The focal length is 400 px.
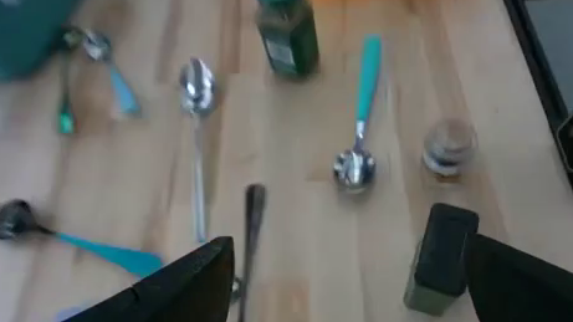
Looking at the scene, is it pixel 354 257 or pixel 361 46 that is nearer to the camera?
pixel 354 257

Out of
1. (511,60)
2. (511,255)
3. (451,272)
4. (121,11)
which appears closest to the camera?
(511,255)

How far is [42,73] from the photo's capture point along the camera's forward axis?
1.678 ft

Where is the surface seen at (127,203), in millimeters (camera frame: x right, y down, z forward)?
(-153, 41, 398)

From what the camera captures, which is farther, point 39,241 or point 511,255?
point 39,241

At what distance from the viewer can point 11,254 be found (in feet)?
1.287

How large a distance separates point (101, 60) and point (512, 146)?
467 millimetres

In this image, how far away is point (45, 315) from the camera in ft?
1.167

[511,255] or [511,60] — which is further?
[511,60]

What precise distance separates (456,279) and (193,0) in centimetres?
46.5

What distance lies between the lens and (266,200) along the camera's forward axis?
372mm

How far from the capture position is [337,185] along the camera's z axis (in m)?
0.366

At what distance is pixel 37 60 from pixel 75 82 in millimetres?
62

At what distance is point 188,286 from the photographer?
0.253ft

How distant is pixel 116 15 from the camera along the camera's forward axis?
54.5 cm

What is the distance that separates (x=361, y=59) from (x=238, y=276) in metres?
0.259

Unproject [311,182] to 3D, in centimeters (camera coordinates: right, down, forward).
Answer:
(2.4, 2.0, 37.3)

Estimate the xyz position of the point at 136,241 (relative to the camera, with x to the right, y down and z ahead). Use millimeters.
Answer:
(-137, 75, 375)

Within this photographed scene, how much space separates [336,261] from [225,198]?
12.1 centimetres

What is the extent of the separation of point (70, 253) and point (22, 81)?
25.2 centimetres

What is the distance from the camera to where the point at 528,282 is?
0.245 feet

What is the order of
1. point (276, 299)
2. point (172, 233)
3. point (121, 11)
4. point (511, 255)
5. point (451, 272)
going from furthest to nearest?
point (121, 11), point (172, 233), point (276, 299), point (451, 272), point (511, 255)

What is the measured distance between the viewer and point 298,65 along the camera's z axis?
0.413 metres
